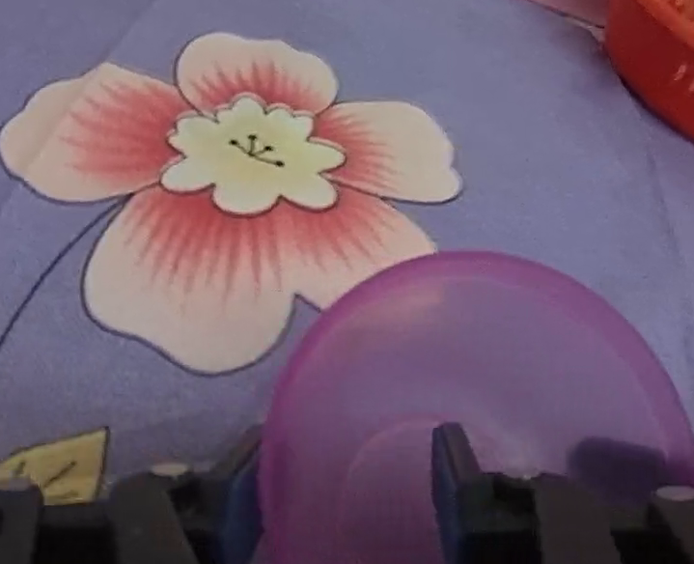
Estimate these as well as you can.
Between the point at column 216, row 20 and the point at column 155, row 271, the one more in the foreground is the point at column 155, row 271.
The camera's distance to the point at column 625, row 386 comes out to 161 millimeters.
From the lens, the point at column 20, row 500 is about 90 millimeters away.
The camera's distance to the point at column 570, row 249 comes out to 266 millimeters.
